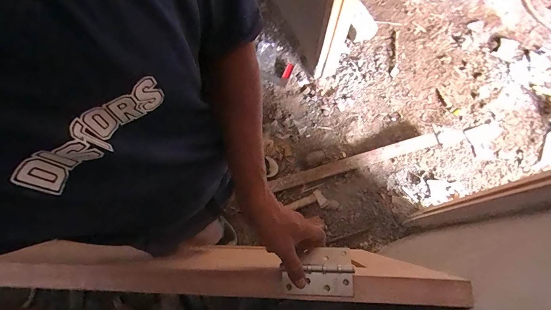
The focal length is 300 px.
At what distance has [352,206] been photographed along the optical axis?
4.475 ft

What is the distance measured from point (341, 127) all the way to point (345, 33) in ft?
1.653

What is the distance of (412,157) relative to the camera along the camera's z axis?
1.423 m

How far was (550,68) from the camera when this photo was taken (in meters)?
1.556

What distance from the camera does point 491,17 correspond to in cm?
162.9

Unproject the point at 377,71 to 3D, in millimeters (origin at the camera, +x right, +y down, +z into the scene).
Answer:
(542, -443, 1560)

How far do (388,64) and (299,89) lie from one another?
1.658ft

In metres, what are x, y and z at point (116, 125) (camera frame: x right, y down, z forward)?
(-0.142, -0.026, 0.264)

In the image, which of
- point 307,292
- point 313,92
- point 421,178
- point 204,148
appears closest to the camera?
point 204,148

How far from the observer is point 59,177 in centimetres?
24.2

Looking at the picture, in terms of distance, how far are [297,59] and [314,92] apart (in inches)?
7.77

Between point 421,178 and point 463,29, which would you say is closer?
point 421,178

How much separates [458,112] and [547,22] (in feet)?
2.424

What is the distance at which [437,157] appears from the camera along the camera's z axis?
1.421 meters

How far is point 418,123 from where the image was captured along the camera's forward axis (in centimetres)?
148.6

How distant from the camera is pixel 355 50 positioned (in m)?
1.579

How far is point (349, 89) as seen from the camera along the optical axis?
5.006ft

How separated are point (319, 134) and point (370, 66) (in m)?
0.473

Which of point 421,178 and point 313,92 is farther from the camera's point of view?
point 313,92

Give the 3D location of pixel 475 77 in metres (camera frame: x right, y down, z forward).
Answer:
(1.067, -0.415, 1.574)

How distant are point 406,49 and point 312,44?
0.600 meters

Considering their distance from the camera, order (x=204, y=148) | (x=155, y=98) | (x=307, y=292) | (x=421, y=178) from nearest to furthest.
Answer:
1. (x=155, y=98)
2. (x=204, y=148)
3. (x=307, y=292)
4. (x=421, y=178)

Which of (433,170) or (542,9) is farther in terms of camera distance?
(542,9)
